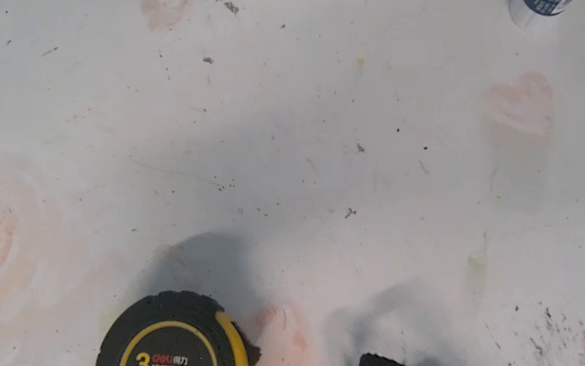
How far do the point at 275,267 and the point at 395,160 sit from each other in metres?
0.08

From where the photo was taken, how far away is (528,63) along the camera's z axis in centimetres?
28.3

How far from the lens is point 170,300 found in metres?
0.20

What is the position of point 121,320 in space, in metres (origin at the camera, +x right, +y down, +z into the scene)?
(-0.068, 0.052, 0.202)

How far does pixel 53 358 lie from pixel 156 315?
0.07 m

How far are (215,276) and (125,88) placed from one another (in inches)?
4.14

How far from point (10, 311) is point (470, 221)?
0.22 m

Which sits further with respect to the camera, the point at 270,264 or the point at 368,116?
the point at 368,116

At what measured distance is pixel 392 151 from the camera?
265mm

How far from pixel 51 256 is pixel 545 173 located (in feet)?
0.81

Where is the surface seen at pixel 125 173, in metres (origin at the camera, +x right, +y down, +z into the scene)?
(-0.084, -0.004, 0.256)

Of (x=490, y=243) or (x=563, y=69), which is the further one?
(x=563, y=69)

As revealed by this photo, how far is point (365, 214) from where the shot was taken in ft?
0.83

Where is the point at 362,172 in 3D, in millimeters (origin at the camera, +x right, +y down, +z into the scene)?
(36, -4, 261)

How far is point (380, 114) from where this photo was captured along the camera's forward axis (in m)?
0.27

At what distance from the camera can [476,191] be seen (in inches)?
10.24

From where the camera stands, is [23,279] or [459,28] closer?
[23,279]

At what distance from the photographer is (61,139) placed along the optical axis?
0.26 m

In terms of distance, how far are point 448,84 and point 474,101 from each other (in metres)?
0.02

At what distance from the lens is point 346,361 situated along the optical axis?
0.23 metres

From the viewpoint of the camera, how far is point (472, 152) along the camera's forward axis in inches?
10.49
